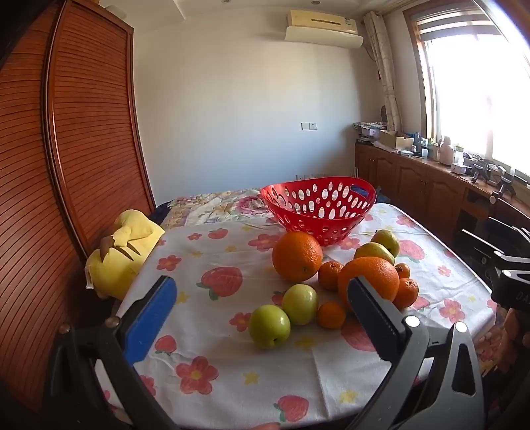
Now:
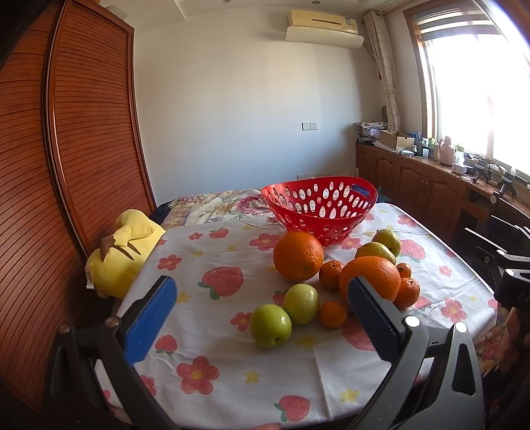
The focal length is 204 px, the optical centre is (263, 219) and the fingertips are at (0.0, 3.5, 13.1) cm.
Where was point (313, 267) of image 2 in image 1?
[312, 267]
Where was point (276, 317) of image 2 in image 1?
[275, 318]
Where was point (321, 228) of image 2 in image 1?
[320, 228]
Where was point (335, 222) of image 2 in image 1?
[334, 222]
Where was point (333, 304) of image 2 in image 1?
[331, 305]
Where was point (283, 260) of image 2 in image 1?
[282, 260]
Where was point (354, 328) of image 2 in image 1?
[353, 328]
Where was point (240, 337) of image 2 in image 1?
[239, 337]
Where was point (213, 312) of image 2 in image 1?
[212, 313]
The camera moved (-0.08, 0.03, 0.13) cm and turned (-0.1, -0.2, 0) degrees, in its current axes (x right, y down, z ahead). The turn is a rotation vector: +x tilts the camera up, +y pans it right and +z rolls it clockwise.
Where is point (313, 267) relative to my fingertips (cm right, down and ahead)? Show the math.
Match in image 1: (312, 267)
Lens distortion: small
Corrected for the turn = (312, 267) rotated by (0.1, 0.2, 0) degrees = (313, 267)
Shift in x = 313 − 313 = 0 px, too small to triangulate
Estimated depth ≈ 27.5 cm
Right of the camera ≈ 7.0 cm
Down from the camera ≈ 6.7 cm
Offset = (right, down, depth) − fingertips = (7.0, 6.7, 27.5) − (0.0, 3.5, 13.1) = (7.0, 3.2, 14.4) cm
Would the fingertips close on that exact spot? no
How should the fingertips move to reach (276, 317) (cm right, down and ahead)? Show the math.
Match in image 1: (275, 318)
Lens distortion: small
Corrected for the turn = (275, 318) rotated by (0.1, 0.2, 0) degrees = (276, 318)
Shift in y = 318 − 317 = 1 px, too small to triangulate
Estimated depth ≈ 21.0 cm
Right of the camera ≈ 1.5 cm
Down from the camera ≈ 11.1 cm
Offset = (right, down, depth) − fingertips = (1.5, 11.1, 21.0) − (0.0, 3.5, 13.1) = (1.5, 7.6, 7.9) cm
Would the fingertips close on that exact spot? no
